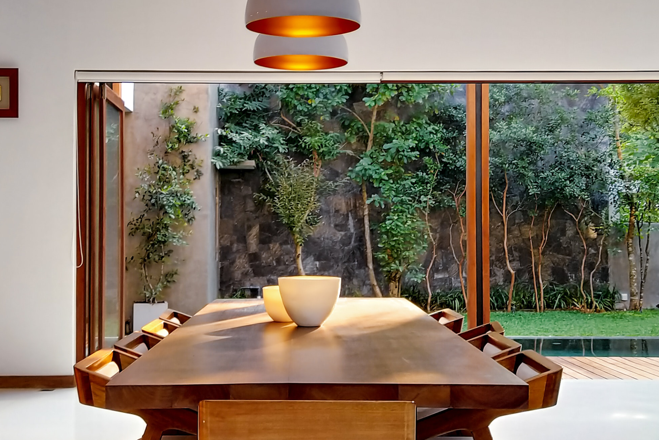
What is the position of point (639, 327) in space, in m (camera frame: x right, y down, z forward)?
(3.40, 1.17, 8.54)

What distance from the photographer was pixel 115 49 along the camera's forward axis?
5.15m

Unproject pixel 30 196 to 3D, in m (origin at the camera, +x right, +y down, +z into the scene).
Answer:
(-2.01, -0.16, 5.10)

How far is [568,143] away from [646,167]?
937 mm

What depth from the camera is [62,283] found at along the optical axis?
16.8 ft

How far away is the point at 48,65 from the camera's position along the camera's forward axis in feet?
16.8

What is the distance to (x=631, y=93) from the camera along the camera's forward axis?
345 inches

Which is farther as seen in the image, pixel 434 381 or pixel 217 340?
pixel 217 340

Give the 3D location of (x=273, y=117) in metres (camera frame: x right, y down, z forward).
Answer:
(-0.61, -1.10, 8.22)

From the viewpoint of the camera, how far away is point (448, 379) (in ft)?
5.90

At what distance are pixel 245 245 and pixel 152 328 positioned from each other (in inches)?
209

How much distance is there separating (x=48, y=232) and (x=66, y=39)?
1.31m

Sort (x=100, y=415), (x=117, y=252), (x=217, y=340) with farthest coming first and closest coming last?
1. (x=117, y=252)
2. (x=100, y=415)
3. (x=217, y=340)

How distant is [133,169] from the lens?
7.47m

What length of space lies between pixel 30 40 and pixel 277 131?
3389mm

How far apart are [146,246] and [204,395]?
5880mm

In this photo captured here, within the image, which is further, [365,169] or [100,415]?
[365,169]

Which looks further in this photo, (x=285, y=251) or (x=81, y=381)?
(x=285, y=251)

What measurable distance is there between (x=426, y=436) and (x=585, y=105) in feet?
24.6

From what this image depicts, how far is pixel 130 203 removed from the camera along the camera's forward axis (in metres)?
7.42

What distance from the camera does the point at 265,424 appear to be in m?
1.58

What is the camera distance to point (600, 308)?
8640 mm

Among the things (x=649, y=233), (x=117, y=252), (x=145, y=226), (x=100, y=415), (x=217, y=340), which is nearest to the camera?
(x=217, y=340)
